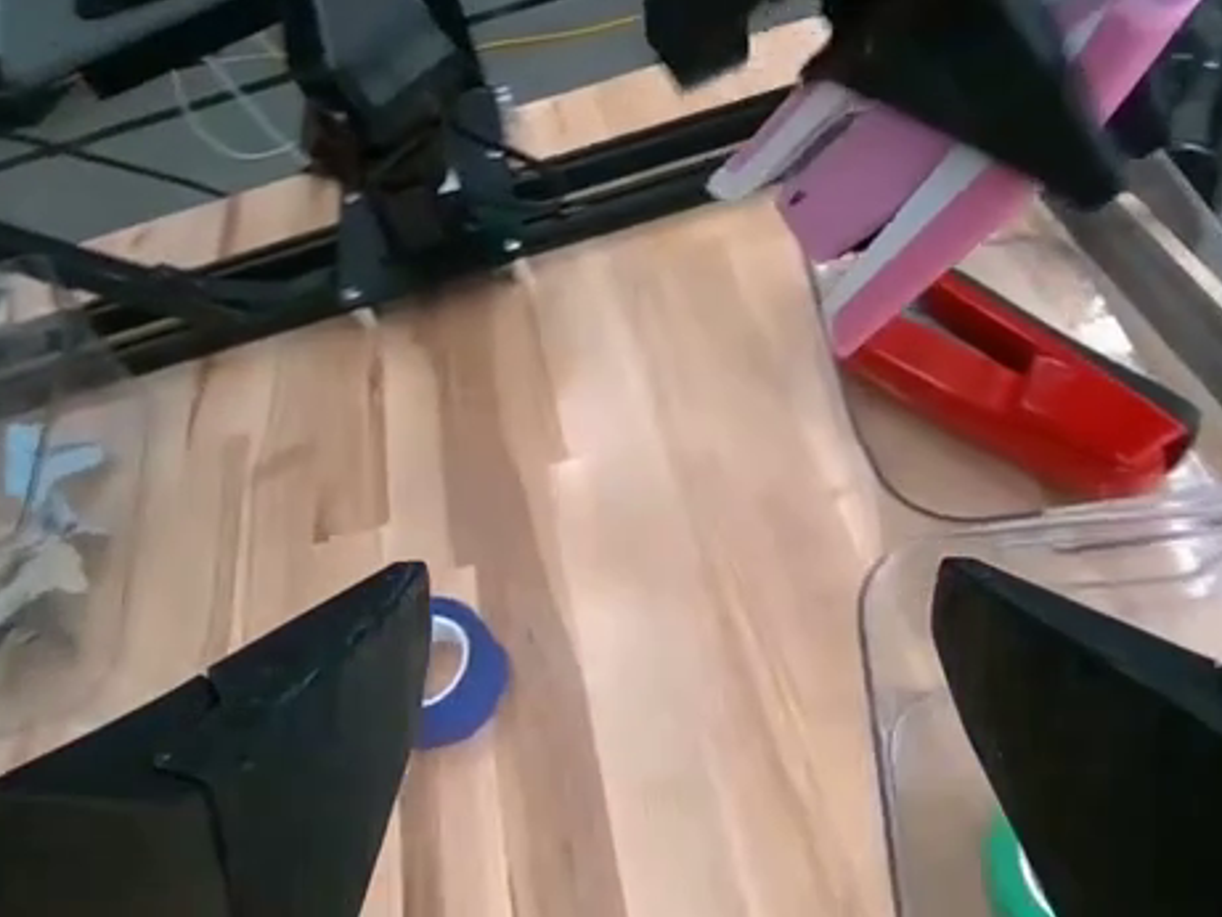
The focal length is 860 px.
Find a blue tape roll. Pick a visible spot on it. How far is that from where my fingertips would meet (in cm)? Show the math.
Where the fingertips would meet: pixel (699, 592), depth ≈ 10.9 cm
Blue tape roll: pixel (459, 708), depth ≈ 36.3 cm
Ahead = object depth − fingertip depth = 36.3 − 10.9 = 25.4 cm
Right of the fingertips ≈ -7.6 cm
Down from the fingertips ≈ 9.3 cm
Total distance = √(ahead² + right² + down²) = √(25.4² + (-7.6)² + 9.3²) = 28.1 cm
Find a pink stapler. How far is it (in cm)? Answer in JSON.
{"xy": [931, 123], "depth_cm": 19.0}
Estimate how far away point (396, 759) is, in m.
0.095
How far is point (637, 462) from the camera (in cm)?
44.7
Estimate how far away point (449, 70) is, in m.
0.500
